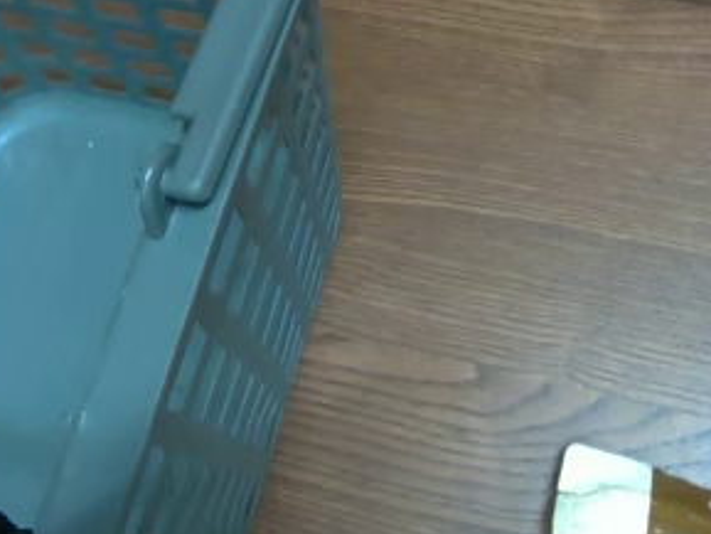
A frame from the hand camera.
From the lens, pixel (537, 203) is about 458 millimeters away.
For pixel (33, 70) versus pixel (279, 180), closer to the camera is pixel (279, 180).
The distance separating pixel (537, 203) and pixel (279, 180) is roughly 223 millimeters.
